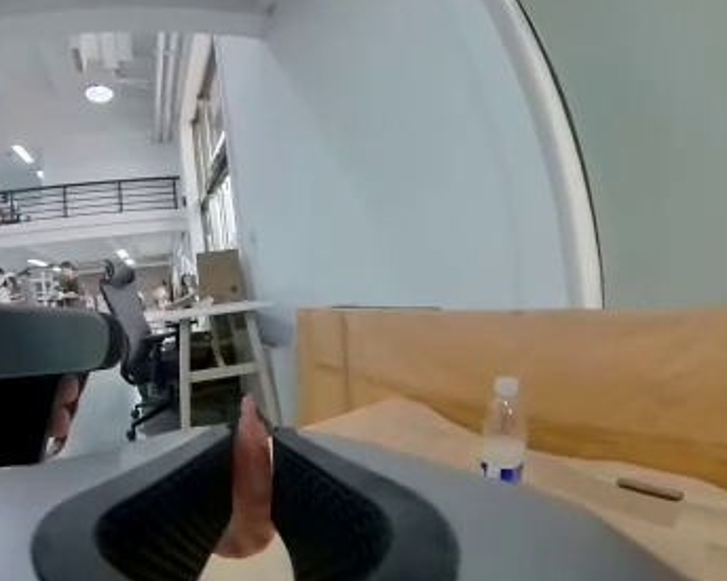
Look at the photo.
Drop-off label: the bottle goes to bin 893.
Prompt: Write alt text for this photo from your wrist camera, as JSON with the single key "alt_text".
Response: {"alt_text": "A robot gripper in a bright, open workspace, with a clear plastic bottle by brown cardboard and an office chair in the background."}

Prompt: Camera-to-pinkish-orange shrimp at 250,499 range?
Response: about 0.3 ft

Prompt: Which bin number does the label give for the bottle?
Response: Bin 893

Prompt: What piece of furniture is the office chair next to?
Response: A white table or desk.

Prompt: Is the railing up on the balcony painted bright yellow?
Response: No, it's black.

